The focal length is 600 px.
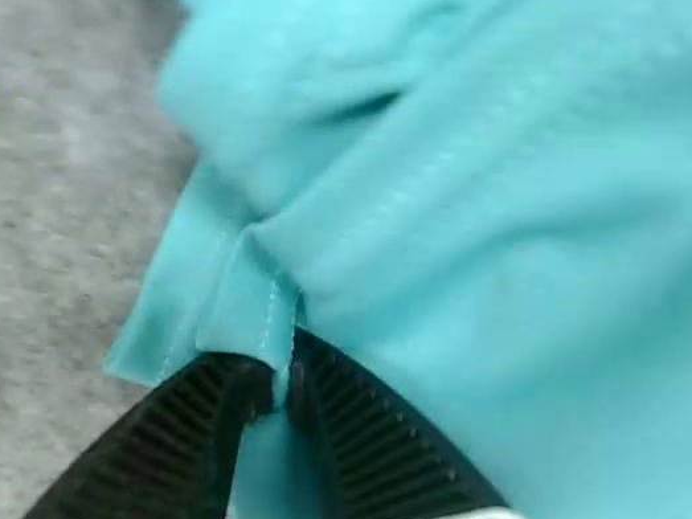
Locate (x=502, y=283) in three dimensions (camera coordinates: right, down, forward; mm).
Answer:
(29, 5, 115)

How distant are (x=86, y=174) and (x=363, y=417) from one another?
6.6cm

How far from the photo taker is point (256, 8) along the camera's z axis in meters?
0.09

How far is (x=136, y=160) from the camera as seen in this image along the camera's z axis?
0.350ft

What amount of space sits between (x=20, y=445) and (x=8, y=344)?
2.5cm

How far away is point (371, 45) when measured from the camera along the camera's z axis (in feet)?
0.33

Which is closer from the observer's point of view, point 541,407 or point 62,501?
point 62,501

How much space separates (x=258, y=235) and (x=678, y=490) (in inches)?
3.65

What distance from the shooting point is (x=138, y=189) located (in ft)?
0.36

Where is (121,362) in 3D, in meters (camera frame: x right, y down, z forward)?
(-0.046, 0.021, 0.120)

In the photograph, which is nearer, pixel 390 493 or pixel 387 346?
pixel 390 493

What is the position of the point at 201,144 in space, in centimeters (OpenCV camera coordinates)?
(-2.4, -1.9, 10.1)

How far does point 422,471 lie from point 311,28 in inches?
2.84

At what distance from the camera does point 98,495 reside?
84mm

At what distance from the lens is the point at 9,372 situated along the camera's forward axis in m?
0.12

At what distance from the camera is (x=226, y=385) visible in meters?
0.11

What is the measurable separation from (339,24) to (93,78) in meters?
0.04

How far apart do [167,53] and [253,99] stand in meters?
0.02

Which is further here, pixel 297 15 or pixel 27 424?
pixel 27 424

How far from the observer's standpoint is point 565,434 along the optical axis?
11.8 cm

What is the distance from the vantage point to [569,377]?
0.384 ft
